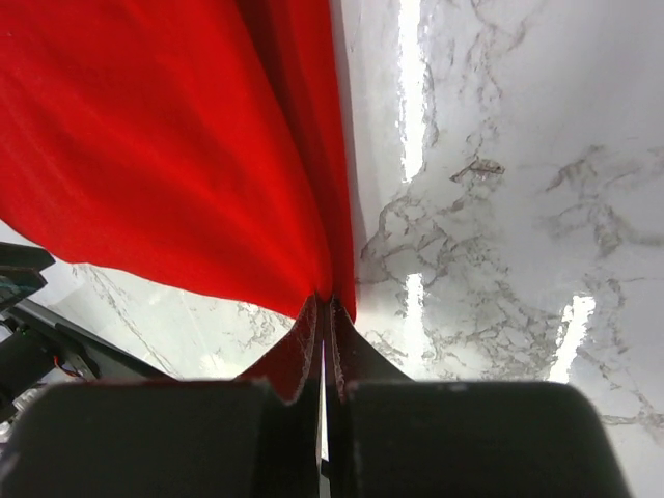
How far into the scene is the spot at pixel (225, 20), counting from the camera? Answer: 111 mm
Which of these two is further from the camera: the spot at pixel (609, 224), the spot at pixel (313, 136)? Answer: the spot at pixel (313, 136)
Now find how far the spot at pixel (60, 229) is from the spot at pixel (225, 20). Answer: 213 mm
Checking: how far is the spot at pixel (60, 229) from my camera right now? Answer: 259 mm
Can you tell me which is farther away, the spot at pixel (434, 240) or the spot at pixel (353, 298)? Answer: the spot at pixel (353, 298)
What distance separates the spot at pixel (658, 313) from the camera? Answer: 101 mm
